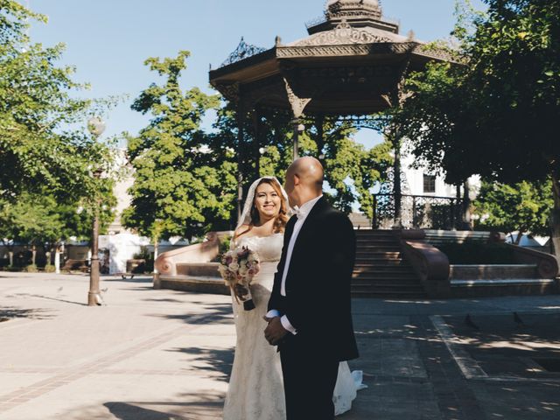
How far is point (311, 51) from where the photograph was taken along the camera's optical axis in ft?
68.1

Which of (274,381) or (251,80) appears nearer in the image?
(274,381)

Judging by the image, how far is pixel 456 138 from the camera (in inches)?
552

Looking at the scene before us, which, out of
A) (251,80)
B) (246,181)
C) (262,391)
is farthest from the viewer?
(246,181)

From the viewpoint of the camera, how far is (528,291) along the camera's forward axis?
21000 mm

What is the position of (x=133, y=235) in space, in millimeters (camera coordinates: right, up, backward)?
(-11813, -2081, -51312)

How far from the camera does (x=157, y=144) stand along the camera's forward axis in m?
36.6

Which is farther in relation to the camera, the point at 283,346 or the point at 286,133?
the point at 286,133

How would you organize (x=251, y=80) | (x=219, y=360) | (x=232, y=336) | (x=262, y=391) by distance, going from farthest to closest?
(x=251, y=80) → (x=232, y=336) → (x=219, y=360) → (x=262, y=391)

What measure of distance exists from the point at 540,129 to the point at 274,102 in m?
17.6

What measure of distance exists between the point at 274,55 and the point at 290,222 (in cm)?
1805

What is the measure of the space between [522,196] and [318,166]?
46.8 meters

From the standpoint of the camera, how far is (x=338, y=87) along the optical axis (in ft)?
83.3

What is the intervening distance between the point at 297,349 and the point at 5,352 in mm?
7524

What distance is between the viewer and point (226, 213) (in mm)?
35844

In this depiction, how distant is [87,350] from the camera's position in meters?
9.70

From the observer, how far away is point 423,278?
19625 mm

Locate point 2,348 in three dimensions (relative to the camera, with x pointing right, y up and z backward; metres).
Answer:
(-4.39, -2.19, -10.07)

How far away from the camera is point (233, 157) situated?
36.3 m

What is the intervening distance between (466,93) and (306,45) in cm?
766

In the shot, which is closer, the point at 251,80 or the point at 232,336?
the point at 232,336

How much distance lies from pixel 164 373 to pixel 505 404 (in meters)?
3.98

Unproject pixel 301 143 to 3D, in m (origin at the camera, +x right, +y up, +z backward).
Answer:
(1.18, 3.68, -35.00)
